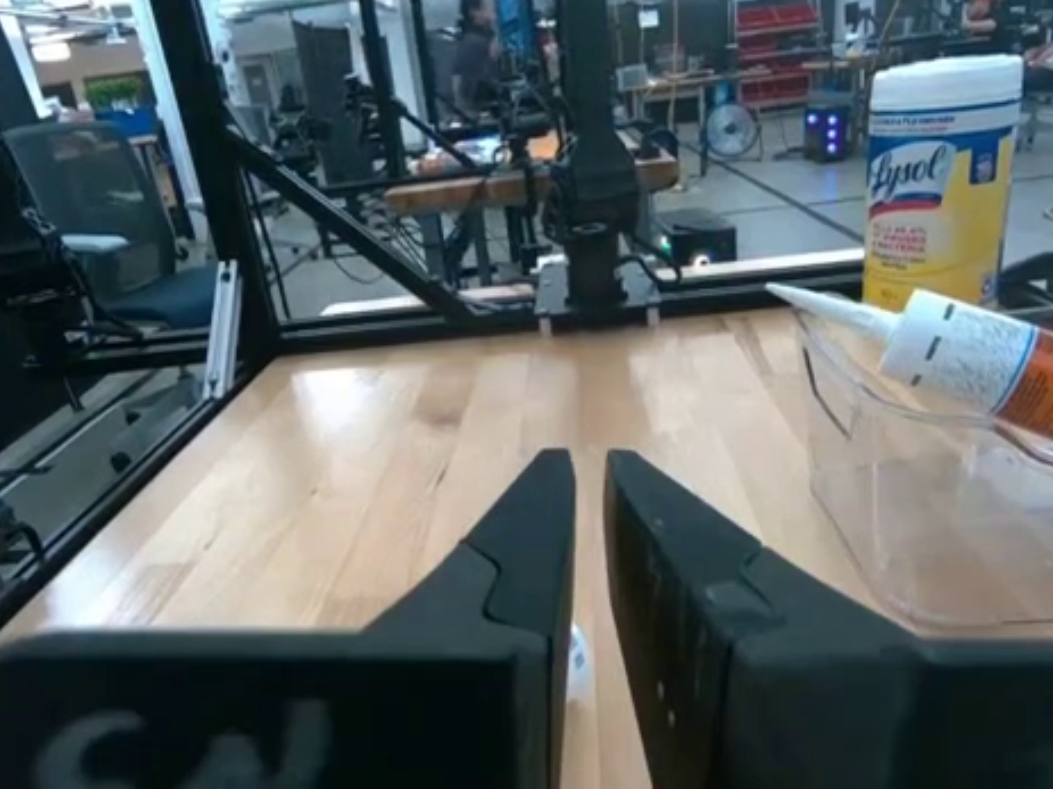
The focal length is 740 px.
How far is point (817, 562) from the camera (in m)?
0.367
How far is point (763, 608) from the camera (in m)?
0.063
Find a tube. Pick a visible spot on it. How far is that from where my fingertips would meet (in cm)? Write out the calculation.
Where the fingertips would meet: pixel (588, 506), depth ≈ 10.9 cm
Tube: pixel (967, 353), depth ≈ 32.2 cm
Ahead = object depth − fingertip depth = 32.2 − 10.9 = 21.3 cm
Right of the fingertips ≈ 18.7 cm
Down from the fingertips ≈ -3.0 cm
Distance = √(ahead² + right² + down²) = √(21.3² + 18.7² + (-3.0)²) = 28.5 cm
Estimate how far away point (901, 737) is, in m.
0.038
